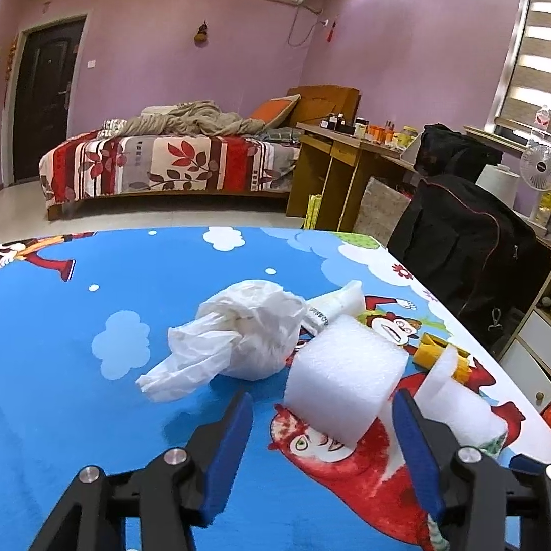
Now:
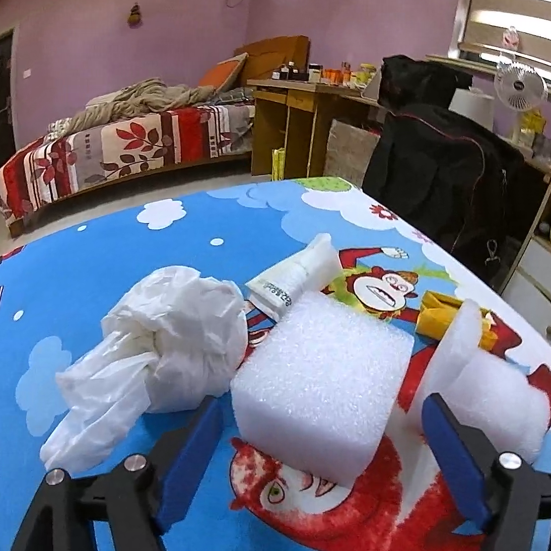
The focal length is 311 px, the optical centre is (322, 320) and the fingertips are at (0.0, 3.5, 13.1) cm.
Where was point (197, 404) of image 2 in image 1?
[256, 377]
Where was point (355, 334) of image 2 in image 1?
[372, 345]
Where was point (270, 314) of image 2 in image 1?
[310, 330]
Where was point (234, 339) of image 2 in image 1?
[292, 337]
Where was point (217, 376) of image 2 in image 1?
[274, 359]
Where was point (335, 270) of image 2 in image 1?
[360, 309]
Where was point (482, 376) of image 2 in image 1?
[454, 398]
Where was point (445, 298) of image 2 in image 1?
[437, 340]
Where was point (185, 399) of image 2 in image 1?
[252, 369]
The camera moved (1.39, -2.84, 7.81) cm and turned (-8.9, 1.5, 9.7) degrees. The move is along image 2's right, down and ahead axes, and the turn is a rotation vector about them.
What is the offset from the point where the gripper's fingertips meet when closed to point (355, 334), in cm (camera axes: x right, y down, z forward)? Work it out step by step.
Match in image 1: (372, 345)
Lens distortion: small
With the camera's turn undone = (372, 345) rotated by (8.9, -1.5, -9.7) degrees = (363, 289)
Disparity in y = 289 − 334 = -45 px
Pixels from centre = 289 − 320 = -31 px
Depth = (focal length × move down − pixels from centre × move ahead) / disparity = (311 × (-2.84) − (-31) × 7.81) / (-45) = (-883.24 − (-242.11)) / (-45) = -641.13 / (-45) = 14.2 cm
Right of the camera = (x − centre x) × depth / focal length = (355 − 322) × 14.2 / 311 = 1.5 cm
Down from the camera = (y − centre y) × depth / focal length = (334 − 320) × 14.2 / 311 = 0.6 cm
From the fingertips = (right, down, depth) − fingertips = (1.5, 0.6, 14.2) − (0.0, 3.5, 13.1) = (1.5, -2.9, 1.1) cm
Would the fingertips close on that exact spot? no
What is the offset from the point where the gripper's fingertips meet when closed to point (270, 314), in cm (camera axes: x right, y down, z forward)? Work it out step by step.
Match in image 1: (310, 330)
Lens distortion: small
With the camera's turn undone = (310, 330) rotated by (8.9, -1.5, -9.7) degrees = (300, 284)
Disparity in x = 300 − 270 = 30 px
Pixels from centre = 300 − 322 = -22 px
Depth = (focal length × move right − pixels from centre × move ahead) / disparity = (311 × 1.39 − (-22) × 7.81) / 30 = (432.29 − (-171.82)) / 30 = 604.11 / 30 = 20.1 cm
Right of the camera = (x − centre x) × depth / focal length = (270 − 322) × 20.1 / 311 = -3.4 cm
Down from the camera = (y − centre y) × depth / focal length = (314 − 320) × 20.1 / 311 = -0.4 cm
From the fingertips = (right, down, depth) − fingertips = (-3.4, -0.4, 20.1) − (0.0, 3.5, 13.1) = (-3.4, -3.9, 7.0) cm
Would the fingertips close on that exact spot? no
